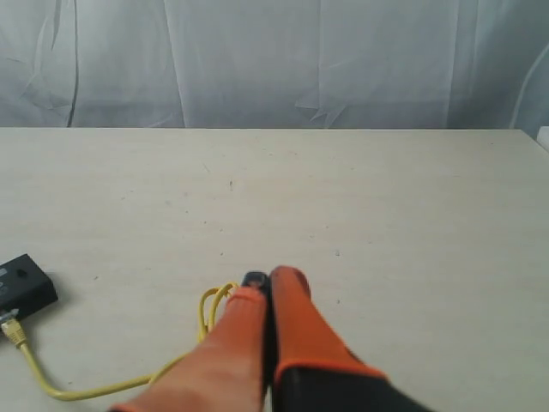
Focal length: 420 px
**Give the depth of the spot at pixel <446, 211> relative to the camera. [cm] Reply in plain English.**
About 48.2 cm.

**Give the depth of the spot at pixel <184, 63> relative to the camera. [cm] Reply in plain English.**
About 73.1 cm.

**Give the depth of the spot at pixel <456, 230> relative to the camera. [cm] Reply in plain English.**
About 45.3 cm.

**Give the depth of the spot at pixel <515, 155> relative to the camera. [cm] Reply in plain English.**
About 59.6 cm.

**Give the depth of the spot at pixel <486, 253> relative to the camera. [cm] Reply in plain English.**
About 42.0 cm.

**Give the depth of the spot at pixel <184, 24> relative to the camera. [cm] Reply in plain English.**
About 69.6 cm.

